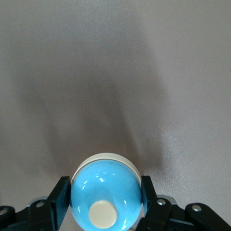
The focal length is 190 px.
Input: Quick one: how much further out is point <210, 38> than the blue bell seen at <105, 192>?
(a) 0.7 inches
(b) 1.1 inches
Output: b
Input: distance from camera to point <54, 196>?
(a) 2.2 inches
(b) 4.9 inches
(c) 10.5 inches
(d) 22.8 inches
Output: b
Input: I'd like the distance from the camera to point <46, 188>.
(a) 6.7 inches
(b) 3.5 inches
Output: a
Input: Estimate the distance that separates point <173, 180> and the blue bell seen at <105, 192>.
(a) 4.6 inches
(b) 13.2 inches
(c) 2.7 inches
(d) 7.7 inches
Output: c
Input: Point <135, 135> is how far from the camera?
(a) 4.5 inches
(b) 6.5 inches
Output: b
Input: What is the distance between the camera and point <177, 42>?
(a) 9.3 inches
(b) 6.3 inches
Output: b
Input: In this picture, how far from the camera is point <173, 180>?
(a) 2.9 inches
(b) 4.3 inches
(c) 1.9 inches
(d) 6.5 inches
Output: d
